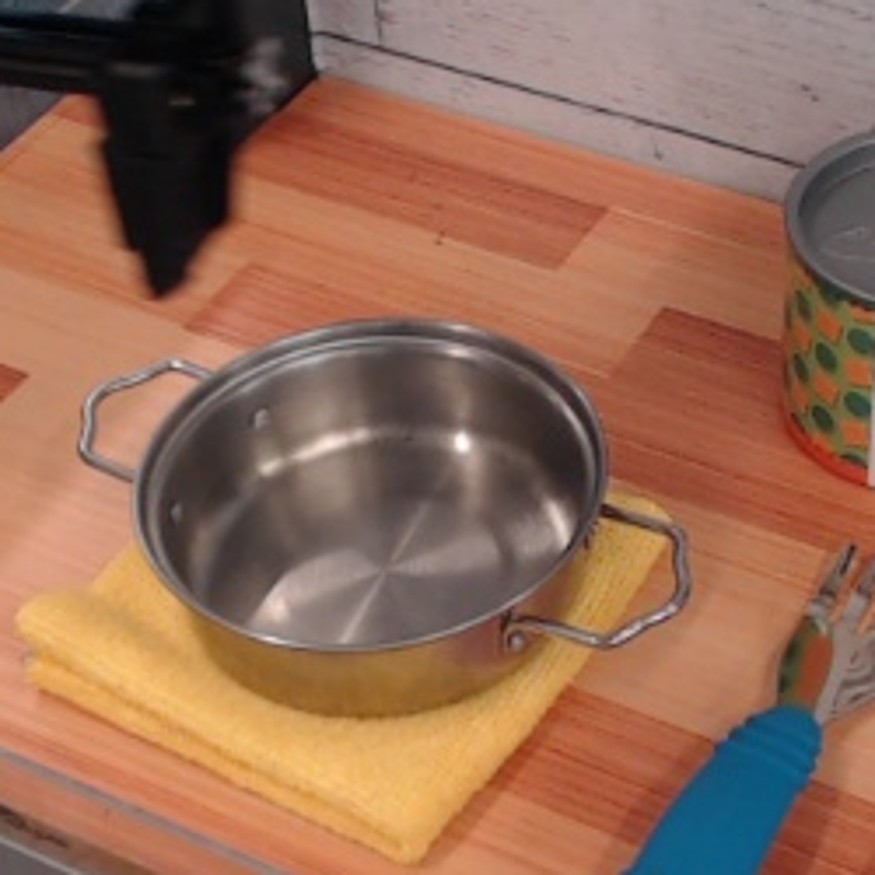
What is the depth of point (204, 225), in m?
0.398
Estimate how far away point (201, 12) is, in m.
0.362
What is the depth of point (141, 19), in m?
0.358
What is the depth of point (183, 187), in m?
0.370
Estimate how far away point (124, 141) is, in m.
0.365
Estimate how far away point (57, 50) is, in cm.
36.7
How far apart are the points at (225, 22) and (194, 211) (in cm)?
3.6
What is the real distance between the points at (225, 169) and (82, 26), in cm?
3.8
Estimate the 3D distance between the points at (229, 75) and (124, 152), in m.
0.023
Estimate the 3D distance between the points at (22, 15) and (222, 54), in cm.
4.1
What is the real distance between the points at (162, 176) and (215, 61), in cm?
2.2
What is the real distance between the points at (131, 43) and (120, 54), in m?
0.003
